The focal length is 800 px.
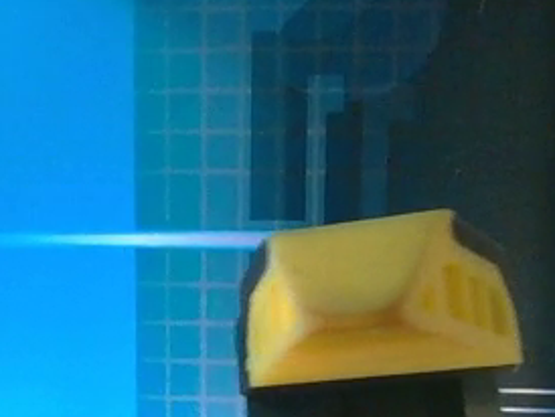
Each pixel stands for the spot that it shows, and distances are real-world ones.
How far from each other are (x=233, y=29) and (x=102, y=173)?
0.600 ft

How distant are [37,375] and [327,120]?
0.375 m

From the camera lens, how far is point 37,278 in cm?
76.1

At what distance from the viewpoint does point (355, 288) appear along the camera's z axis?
131mm

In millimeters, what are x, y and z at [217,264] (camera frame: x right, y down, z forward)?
(-58, 54, 757)

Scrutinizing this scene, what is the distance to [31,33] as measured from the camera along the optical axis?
76.2 centimetres

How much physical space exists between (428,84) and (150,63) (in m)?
0.258

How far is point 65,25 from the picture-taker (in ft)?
2.498

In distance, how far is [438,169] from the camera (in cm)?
75.4

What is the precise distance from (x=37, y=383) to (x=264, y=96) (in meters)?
0.357

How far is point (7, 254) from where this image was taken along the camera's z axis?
0.762 meters

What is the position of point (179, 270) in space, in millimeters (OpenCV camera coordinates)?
(-95, 60, 758)

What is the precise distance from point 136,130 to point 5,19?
16.6 cm

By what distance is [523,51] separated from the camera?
29.65 inches

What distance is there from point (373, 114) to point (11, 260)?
374 millimetres

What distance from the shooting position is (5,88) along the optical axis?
76.2 centimetres

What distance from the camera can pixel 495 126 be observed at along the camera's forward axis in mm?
753

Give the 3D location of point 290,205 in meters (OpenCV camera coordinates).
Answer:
(0.011, -0.002, 0.756)
